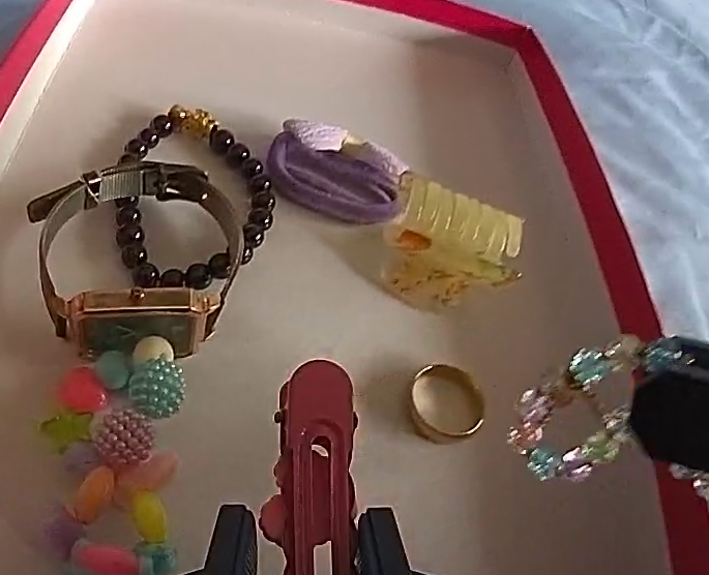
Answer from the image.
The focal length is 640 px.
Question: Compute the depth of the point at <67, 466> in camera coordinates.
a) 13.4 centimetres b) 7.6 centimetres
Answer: a) 13.4 centimetres

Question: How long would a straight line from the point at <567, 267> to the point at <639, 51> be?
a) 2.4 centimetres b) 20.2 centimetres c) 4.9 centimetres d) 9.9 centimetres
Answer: b) 20.2 centimetres

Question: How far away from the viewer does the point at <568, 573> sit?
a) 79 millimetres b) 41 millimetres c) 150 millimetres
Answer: c) 150 millimetres

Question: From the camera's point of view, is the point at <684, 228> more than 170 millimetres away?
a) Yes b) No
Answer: a) Yes

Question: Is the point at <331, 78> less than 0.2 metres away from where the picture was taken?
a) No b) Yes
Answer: a) No

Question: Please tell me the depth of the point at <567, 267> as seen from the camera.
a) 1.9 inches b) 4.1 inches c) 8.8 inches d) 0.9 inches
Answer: c) 8.8 inches

